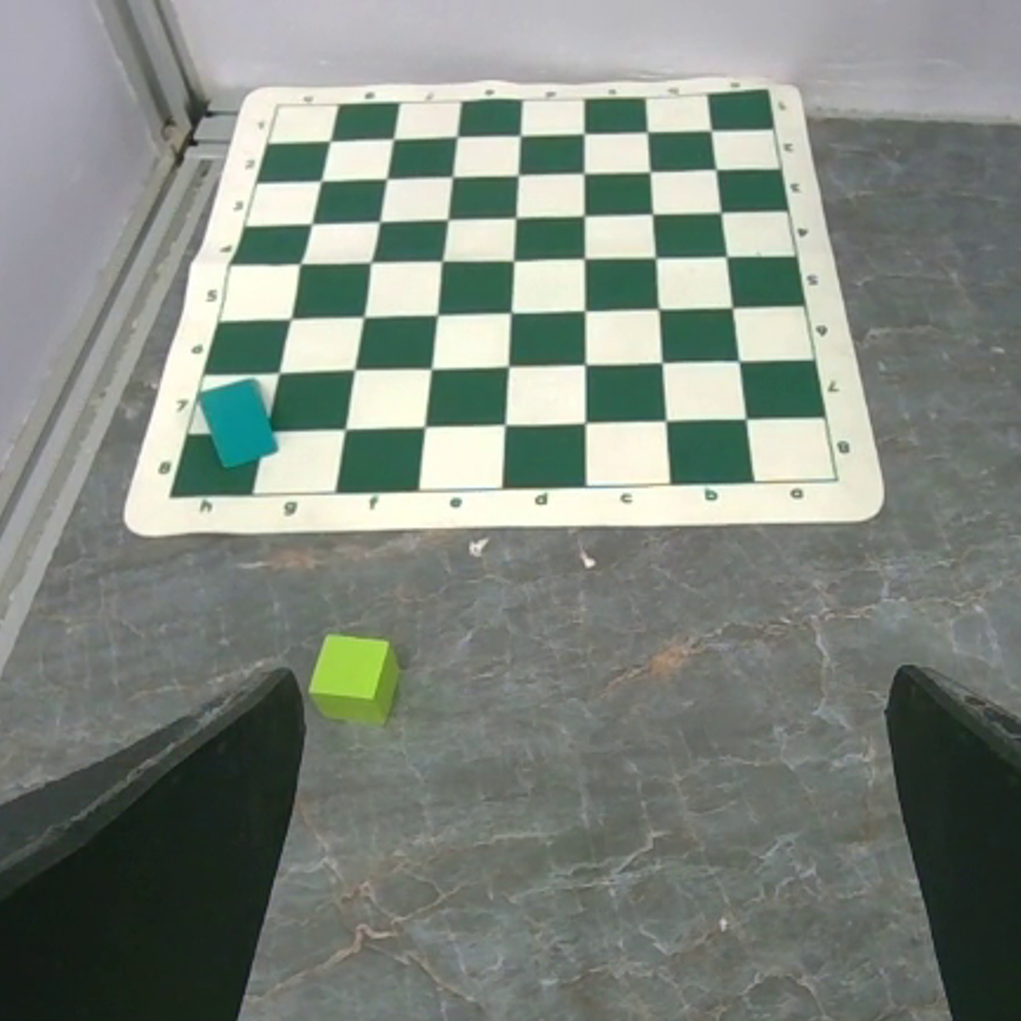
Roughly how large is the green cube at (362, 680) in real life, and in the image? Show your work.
Physical size ≈ 3.0 cm
Opposite edges: (315, 674), (397, 685)
Apparent size = √((397 − 315)² + (685 − 674)²) = 83 px
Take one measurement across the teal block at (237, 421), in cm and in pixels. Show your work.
Physical size ≈ 3.6 cm
Opposite edges: (225, 384), (251, 462)
Apparent size = √((251 − 225)² + (462 − 384)²) = 82 px
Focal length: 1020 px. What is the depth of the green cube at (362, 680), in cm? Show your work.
Depth = focal length × physical size / apparent size = 1020 × 3.0 / 83 = 36.9 cm
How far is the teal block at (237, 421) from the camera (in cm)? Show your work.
Depth = focal length × physical size / apparent size = 1020 × 3.6 / 82 = 44.8 cm
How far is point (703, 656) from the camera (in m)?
0.406
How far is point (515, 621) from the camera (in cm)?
41.6
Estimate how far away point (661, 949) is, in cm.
34.6
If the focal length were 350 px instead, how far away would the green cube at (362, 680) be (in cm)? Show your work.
Depth = focal length × physical size / apparent size = 350 × 3.0 / 83 = 12.7 cm
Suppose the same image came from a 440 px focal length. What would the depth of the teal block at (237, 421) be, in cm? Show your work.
Depth = focal length × physical size / apparent size = 440 × 3.6 / 82 = 19.3 cm
